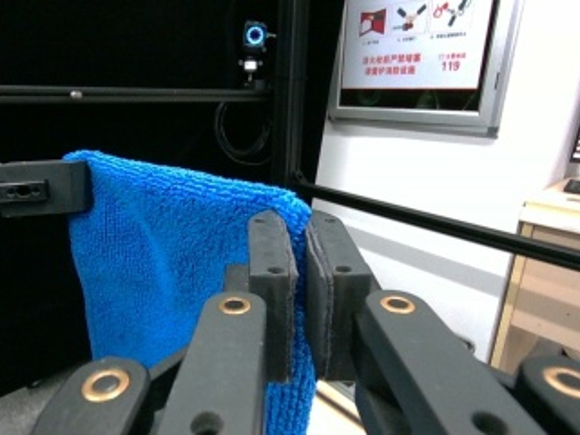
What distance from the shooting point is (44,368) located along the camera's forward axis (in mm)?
1238

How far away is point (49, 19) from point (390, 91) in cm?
106.1

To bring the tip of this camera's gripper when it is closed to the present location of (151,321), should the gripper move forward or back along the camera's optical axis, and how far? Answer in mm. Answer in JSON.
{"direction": "forward", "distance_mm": 68}

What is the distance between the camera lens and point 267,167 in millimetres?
1533

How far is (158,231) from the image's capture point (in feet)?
0.534

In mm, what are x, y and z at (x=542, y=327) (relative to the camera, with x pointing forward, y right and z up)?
(1274, 773, -337)

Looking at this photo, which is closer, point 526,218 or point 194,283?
point 194,283

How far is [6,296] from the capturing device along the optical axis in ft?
3.559

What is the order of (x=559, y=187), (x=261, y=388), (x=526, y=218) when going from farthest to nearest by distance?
(x=559, y=187)
(x=526, y=218)
(x=261, y=388)

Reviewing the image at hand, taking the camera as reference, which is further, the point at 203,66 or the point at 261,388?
the point at 203,66

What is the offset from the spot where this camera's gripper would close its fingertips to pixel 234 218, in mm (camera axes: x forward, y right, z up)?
(15, -17, 6)

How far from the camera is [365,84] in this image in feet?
4.815

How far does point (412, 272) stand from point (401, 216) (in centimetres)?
42.1

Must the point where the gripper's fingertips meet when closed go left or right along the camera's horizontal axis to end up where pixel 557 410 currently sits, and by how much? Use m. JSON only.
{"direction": "right", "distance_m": 0.034}

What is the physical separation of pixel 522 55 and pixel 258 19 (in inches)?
31.88

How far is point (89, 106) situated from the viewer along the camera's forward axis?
1056 mm

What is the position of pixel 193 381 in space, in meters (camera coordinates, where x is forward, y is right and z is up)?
(0.052, -0.013, -0.022)

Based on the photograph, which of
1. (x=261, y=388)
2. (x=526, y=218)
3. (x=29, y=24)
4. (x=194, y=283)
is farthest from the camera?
(x=526, y=218)

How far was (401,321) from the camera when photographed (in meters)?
0.067

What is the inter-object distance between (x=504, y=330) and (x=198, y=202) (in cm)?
144.9

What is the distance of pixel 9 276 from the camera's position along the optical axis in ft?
3.537

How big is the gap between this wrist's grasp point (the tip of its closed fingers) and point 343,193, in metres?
1.218

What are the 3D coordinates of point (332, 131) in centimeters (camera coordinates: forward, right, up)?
(160.9, 16.7, 34.7)

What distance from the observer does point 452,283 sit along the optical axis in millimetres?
1406

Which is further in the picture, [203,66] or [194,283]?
[203,66]

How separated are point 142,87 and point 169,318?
1.120 metres

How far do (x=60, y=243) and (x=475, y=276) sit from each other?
1.335 metres
